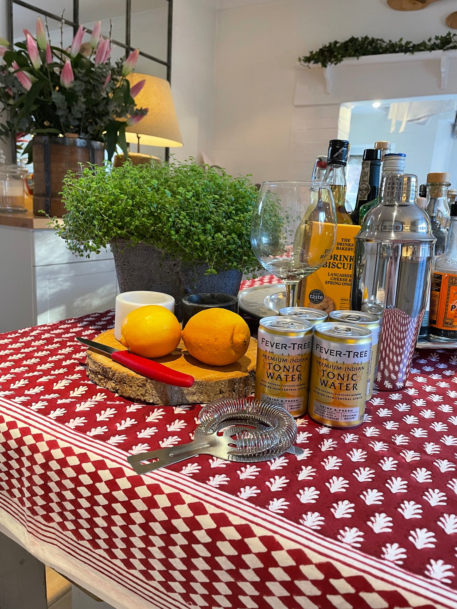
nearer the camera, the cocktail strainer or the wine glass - the cocktail strainer
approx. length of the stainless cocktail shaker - 217 millimeters
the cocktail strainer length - 143 millimeters
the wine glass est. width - 89 millimeters
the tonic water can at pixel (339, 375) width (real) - 49 millimeters
